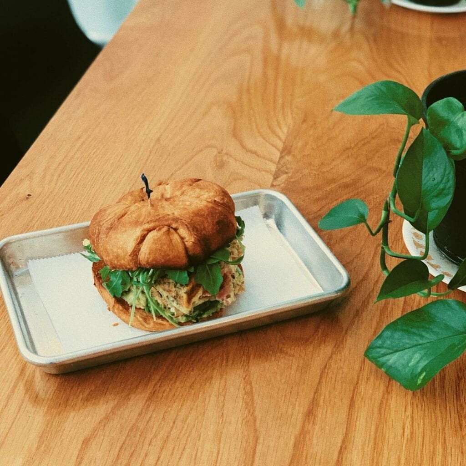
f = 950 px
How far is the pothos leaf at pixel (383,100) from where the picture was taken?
657 mm
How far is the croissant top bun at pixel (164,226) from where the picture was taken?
709 mm
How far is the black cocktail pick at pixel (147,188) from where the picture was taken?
734 mm
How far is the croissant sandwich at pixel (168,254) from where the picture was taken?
694 mm
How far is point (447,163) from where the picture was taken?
639 mm
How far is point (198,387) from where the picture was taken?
683 mm
